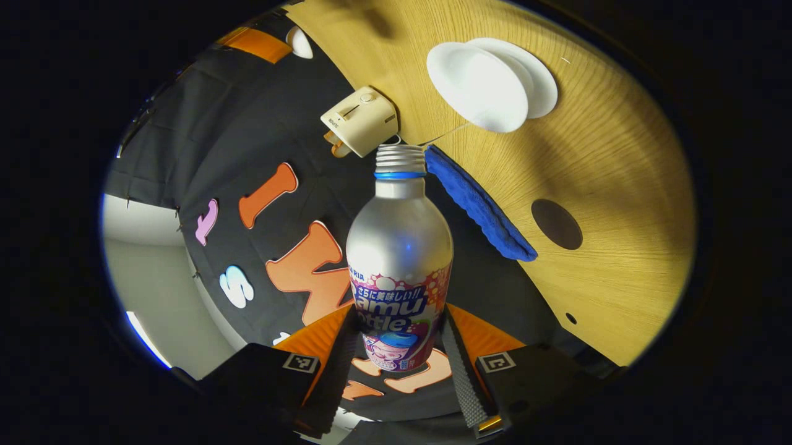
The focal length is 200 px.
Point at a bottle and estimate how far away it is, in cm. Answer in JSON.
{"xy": [400, 245], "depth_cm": 8.7}
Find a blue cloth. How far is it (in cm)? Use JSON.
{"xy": [471, 198], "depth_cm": 35.6}
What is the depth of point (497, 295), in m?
0.446
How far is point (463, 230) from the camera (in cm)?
49.4
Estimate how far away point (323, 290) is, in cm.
52.7
